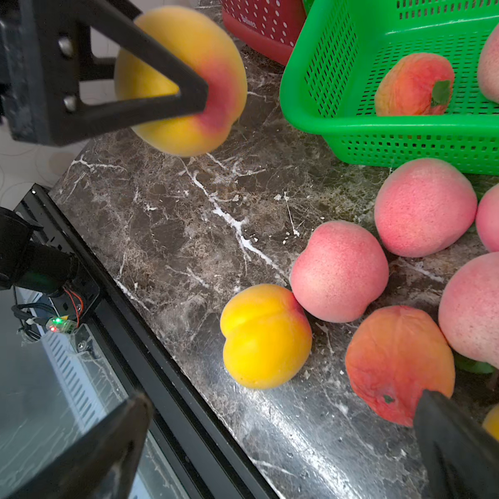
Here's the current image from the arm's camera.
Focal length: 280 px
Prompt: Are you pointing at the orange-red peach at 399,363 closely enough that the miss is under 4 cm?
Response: no

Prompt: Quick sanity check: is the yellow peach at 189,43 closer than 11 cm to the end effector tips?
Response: no

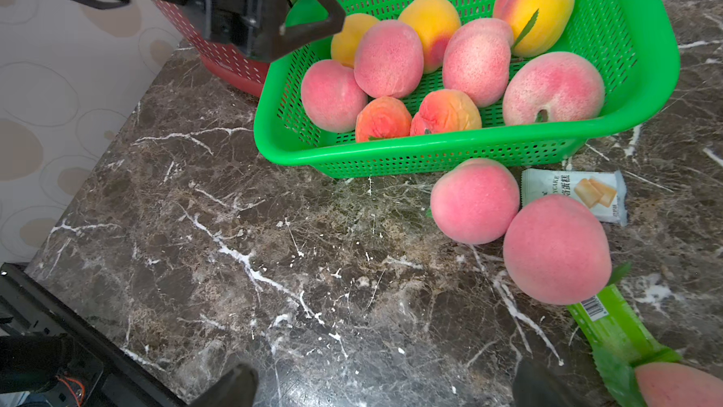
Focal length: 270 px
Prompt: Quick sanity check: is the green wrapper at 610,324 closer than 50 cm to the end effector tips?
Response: yes

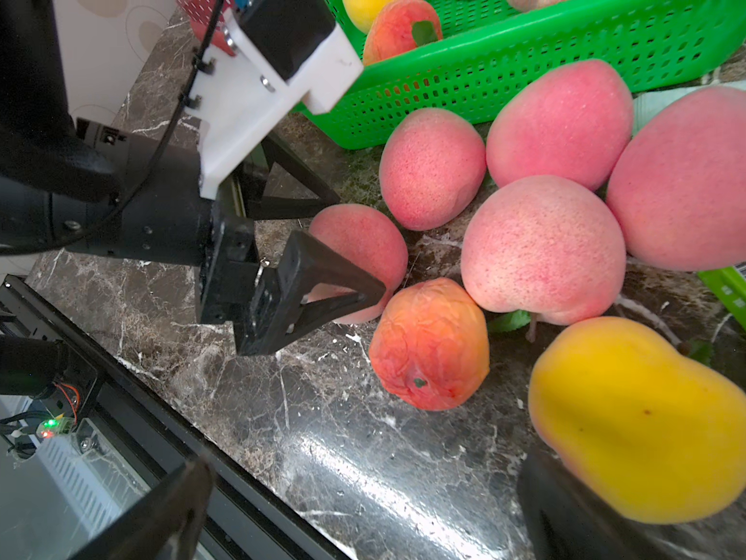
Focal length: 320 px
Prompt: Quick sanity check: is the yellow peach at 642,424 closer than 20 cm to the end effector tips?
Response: yes

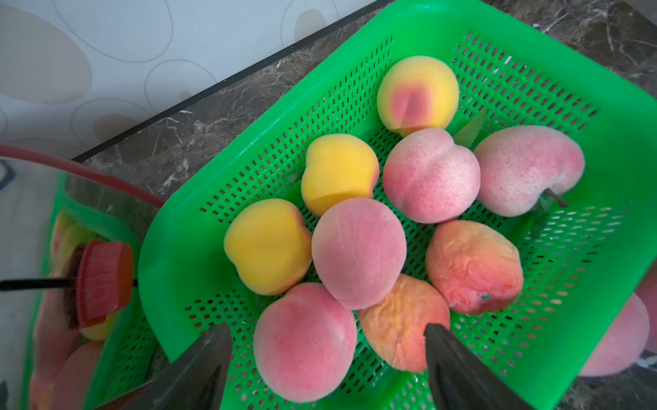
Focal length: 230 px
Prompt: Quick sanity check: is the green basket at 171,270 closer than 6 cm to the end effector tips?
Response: no

